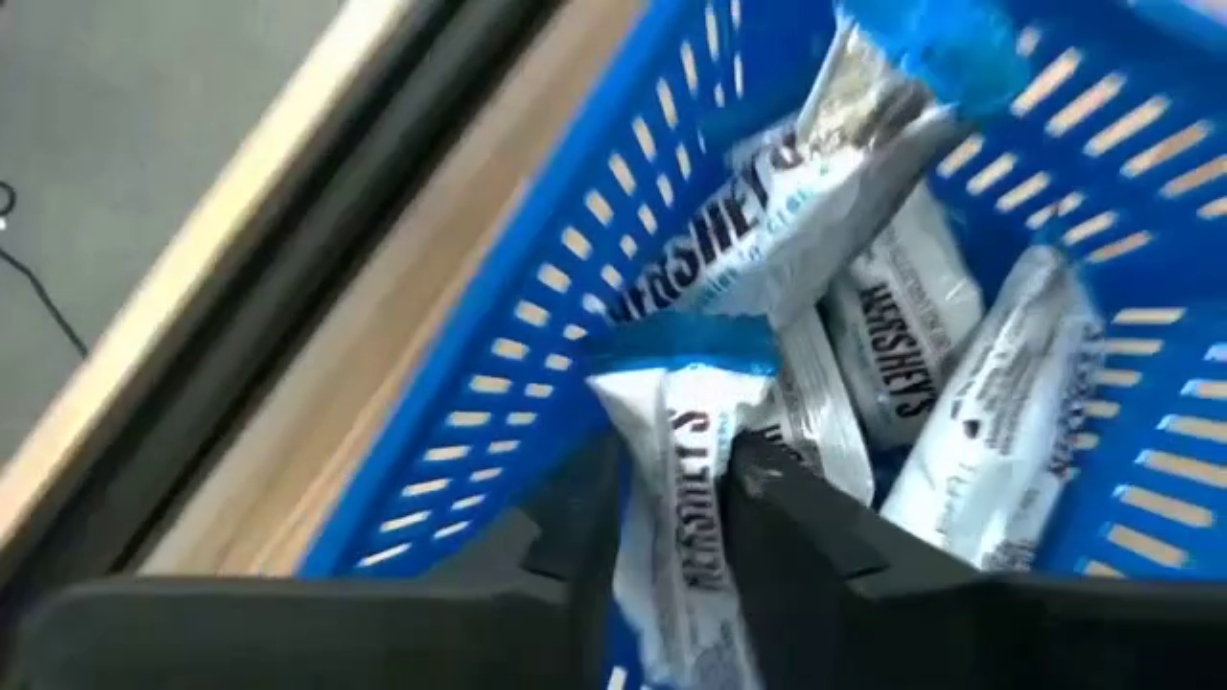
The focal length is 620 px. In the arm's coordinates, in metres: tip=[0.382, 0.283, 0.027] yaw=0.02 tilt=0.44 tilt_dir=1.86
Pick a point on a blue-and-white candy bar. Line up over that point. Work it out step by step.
Blue-and-white candy bar: at (685, 478)
Spot straight below the gripper: (674, 458)
Error right in the picture ≈ 0.002 m
Error up in the picture ≈ -0.002 m
Picture right, in the arm's axes = (cos(yaw), sin(yaw)) = (cos(0.02), sin(0.02)) = (1.000, 0.020)
Picture up, in the arm's axes = (-sin(yaw), cos(yaw)) = (-0.020, 1.000)
Move = error right × picture right + error up × picture up = 0.002 × (1.000, 0.020) + (-0.002) × (-0.020, 1.000) = (0.002, -0.002) m
New position = tip + move = (0.382, 0.283) + (0.002, -0.002) = (0.384, 0.281) m
Length of the move = √(0.002² + (-0.002)²) = 0.003 m
Lined up to begin with (within 0.02 m)? 0.003 < 0.02, so yes
